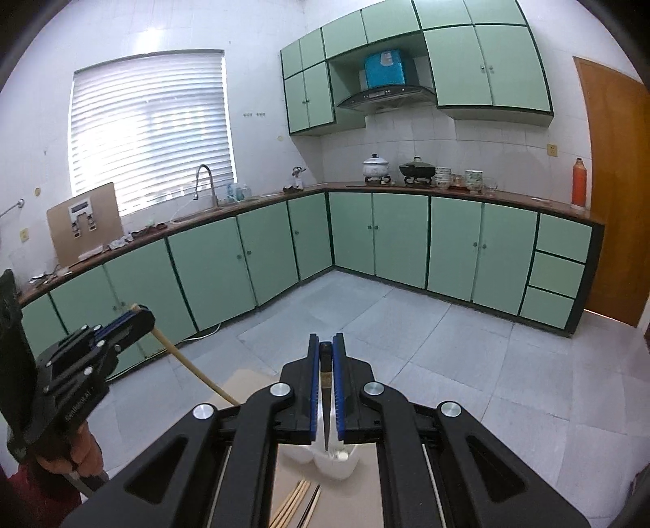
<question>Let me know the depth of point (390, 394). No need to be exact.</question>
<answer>7 centimetres.</answer>
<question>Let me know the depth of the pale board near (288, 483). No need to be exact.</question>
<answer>32 centimetres.</answer>
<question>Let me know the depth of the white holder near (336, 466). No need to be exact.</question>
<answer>29 centimetres.</answer>
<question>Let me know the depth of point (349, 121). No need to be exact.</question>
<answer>196 centimetres.</answer>
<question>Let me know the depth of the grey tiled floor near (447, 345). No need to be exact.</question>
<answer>128 centimetres.</answer>
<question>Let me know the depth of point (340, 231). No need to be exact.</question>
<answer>220 centimetres.</answer>
